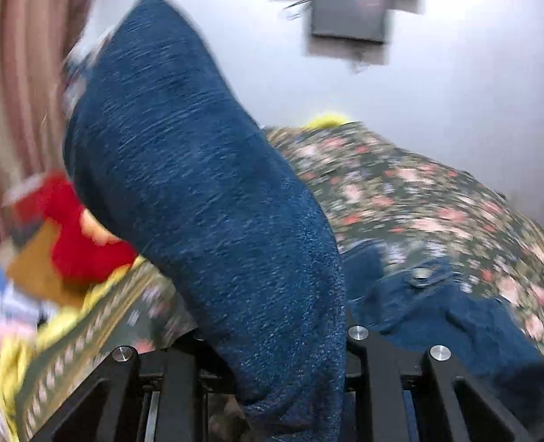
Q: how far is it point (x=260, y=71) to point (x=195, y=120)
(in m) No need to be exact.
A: 1.47 m
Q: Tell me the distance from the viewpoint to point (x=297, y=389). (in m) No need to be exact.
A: 0.06 m
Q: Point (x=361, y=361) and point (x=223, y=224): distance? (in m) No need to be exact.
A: 0.06 m
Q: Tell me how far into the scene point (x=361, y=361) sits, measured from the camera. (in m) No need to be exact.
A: 0.07 m
